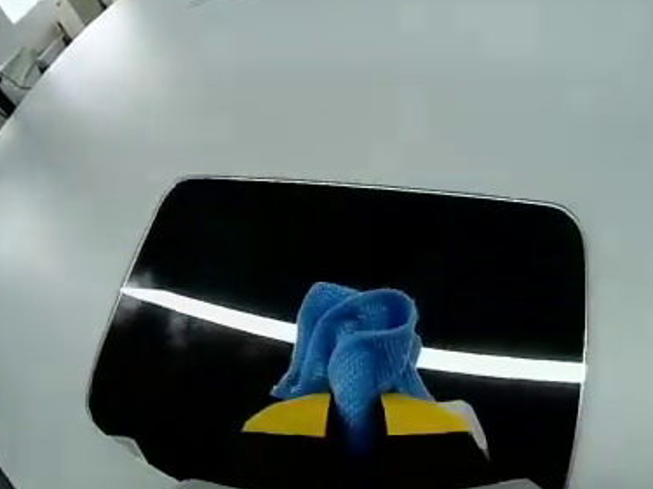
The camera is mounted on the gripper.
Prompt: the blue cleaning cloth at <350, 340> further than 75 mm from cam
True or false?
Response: true

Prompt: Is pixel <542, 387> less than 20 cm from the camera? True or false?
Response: true

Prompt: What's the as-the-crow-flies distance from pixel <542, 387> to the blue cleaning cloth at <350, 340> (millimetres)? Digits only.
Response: 77

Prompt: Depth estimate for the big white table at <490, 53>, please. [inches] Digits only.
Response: 8.4

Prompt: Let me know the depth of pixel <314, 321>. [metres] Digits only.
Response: 0.125

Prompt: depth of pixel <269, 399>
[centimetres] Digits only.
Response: 14.0

